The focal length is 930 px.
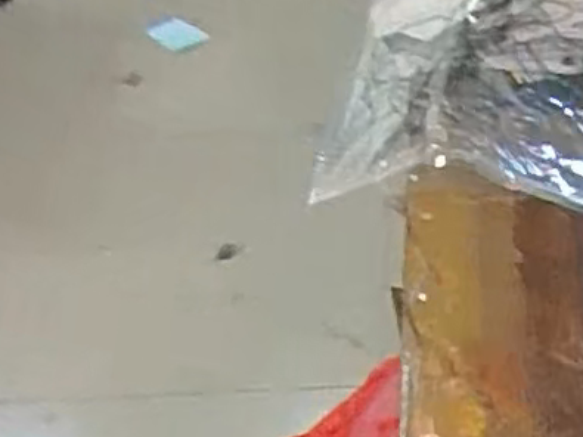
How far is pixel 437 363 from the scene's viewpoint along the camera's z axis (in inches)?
16.90

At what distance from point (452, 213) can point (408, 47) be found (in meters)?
0.14

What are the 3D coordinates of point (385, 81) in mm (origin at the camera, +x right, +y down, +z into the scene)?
(62, -87, 601)

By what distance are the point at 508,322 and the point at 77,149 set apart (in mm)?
1523

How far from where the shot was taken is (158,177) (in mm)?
1737

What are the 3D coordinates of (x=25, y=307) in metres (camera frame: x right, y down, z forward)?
(-0.444, 0.159, 1.844)

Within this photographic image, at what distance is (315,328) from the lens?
1.38 meters

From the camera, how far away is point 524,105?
0.54 meters

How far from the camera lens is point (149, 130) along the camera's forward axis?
1.81 m

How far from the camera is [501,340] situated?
0.44 m

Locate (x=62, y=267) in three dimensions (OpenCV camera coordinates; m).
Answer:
(-0.380, 0.087, 1.818)

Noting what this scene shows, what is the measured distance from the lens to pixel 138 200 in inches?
68.92

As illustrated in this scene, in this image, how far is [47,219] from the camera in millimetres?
1863

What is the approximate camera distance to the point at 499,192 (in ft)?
1.67
